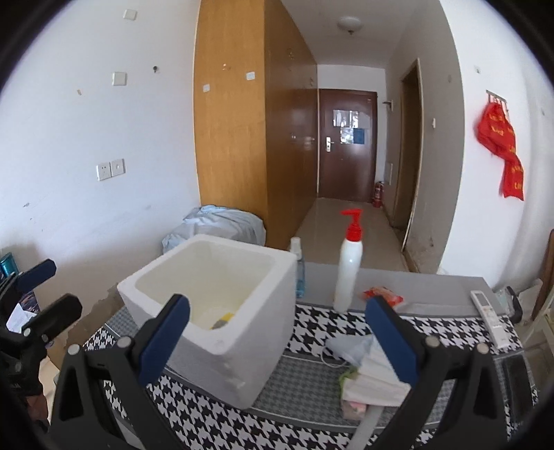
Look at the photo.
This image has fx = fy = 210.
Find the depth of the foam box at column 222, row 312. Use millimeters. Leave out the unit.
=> 361
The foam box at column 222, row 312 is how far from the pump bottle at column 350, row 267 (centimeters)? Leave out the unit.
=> 24.1
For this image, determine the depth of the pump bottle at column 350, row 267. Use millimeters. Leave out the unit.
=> 341
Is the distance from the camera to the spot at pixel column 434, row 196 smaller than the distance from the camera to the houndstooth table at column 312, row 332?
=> no
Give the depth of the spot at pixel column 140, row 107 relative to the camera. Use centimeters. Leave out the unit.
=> 88.4
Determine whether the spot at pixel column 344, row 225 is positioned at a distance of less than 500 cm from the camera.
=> yes
